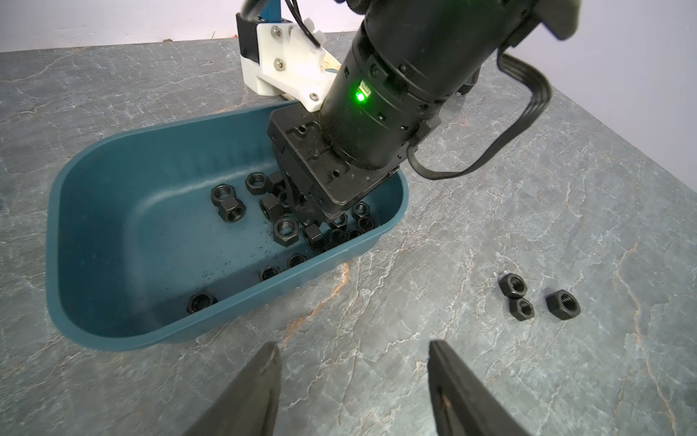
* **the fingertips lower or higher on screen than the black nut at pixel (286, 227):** lower
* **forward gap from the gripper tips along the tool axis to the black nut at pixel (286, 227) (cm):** 14.8
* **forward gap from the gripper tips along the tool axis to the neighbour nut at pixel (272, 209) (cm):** 14.5
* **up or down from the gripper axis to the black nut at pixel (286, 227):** down
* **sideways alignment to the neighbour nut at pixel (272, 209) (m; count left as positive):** 0.074
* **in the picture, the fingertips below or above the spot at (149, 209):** below
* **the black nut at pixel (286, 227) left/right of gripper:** left
